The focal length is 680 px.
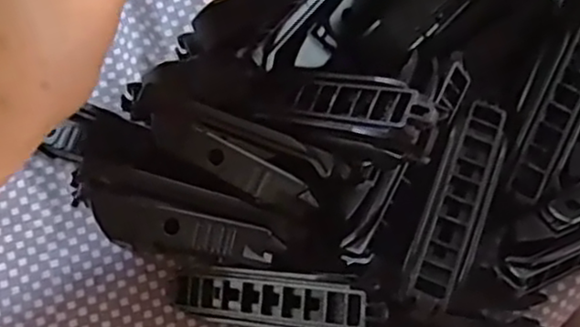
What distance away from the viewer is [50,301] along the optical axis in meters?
0.259

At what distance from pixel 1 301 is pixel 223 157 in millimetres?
107

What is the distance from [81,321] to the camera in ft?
0.843

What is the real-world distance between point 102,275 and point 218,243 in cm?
6.3

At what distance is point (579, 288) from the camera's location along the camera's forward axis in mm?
263

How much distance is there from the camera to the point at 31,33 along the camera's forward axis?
0.185 m

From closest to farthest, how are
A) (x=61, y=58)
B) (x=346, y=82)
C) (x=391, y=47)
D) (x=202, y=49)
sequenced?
1. (x=61, y=58)
2. (x=346, y=82)
3. (x=391, y=47)
4. (x=202, y=49)

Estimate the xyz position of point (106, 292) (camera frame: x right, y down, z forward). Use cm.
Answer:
(-7.0, 4.9, 26.0)

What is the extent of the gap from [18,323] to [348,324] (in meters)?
0.126

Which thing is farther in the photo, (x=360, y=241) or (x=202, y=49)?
(x=202, y=49)

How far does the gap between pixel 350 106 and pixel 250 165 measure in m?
0.039

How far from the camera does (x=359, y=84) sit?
0.214 m

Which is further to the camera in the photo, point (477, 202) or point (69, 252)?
point (69, 252)

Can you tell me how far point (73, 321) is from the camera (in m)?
0.257

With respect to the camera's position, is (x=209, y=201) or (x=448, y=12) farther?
(x=448, y=12)

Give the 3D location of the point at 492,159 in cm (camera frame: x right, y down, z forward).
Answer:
(6.9, -0.1, 23.2)

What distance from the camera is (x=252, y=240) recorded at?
223mm

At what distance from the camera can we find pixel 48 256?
0.861ft

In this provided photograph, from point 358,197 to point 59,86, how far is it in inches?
3.90

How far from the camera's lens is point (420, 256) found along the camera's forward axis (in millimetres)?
215

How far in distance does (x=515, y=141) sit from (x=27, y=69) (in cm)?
15.9

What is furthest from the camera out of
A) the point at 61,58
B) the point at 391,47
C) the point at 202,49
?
the point at 202,49

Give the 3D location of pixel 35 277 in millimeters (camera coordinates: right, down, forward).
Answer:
(-97, 44, 261)
